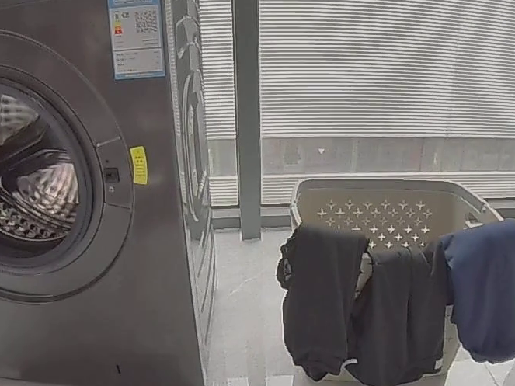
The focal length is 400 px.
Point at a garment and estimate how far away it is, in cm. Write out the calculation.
Pixel: (320, 259)
Endpoints: (284, 298), (352, 308)
Span in the image = √((352 - 284)² + (308 - 298)²) = 69 px
Real span ≈ 11.1 cm
Distance = focal length × real span / span in the image = 400 × 11.1 / 69 = 64.3 cm
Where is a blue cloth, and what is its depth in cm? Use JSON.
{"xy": [486, 259], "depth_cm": 59.7}
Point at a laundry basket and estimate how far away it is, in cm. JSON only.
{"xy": [408, 214], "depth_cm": 86.9}
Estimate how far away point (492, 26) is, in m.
1.19
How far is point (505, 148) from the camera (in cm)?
140.8
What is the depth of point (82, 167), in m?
0.56
